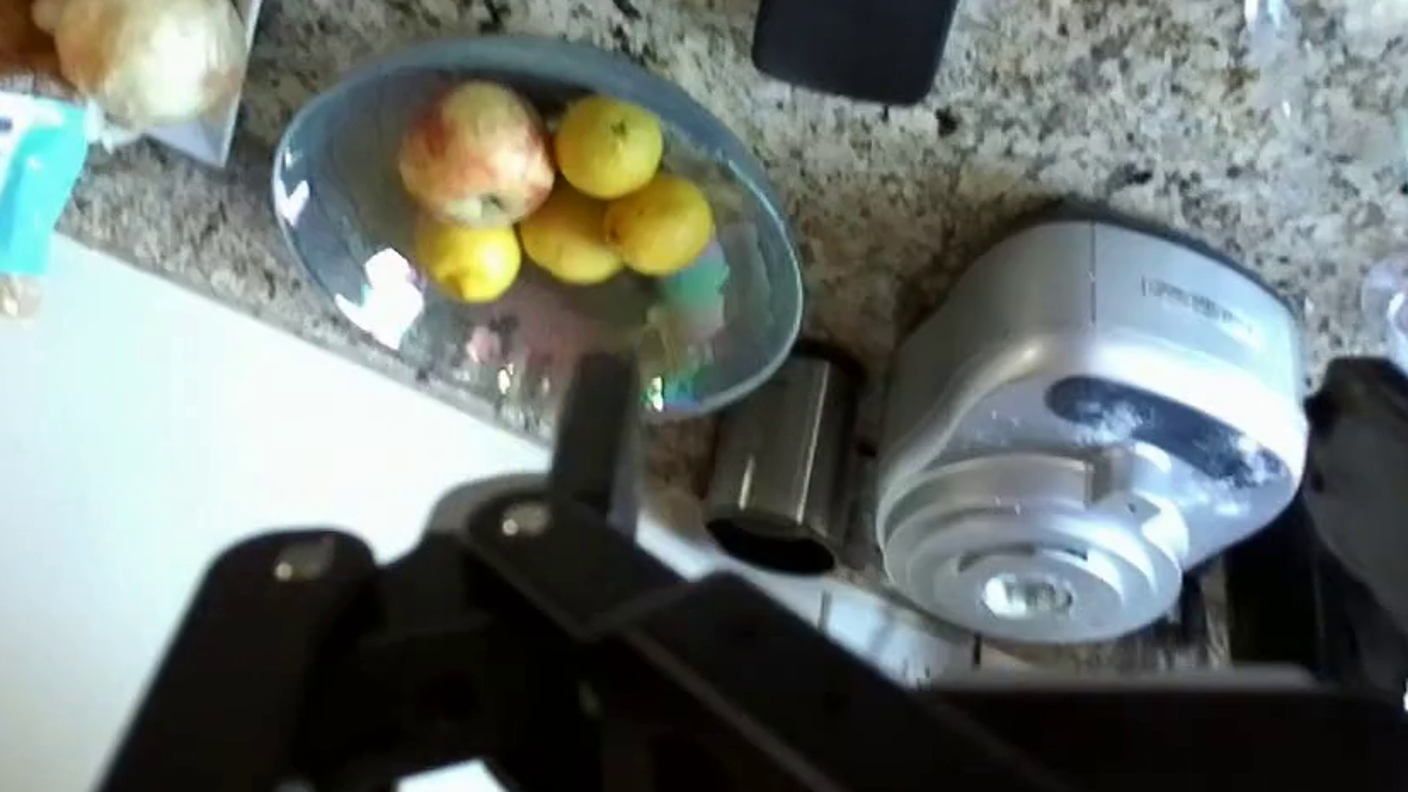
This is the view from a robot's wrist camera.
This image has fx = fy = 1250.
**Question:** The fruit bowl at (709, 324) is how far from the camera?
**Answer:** 74 centimeters.

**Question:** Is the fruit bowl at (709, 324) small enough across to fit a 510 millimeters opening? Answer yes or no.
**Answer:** Yes.

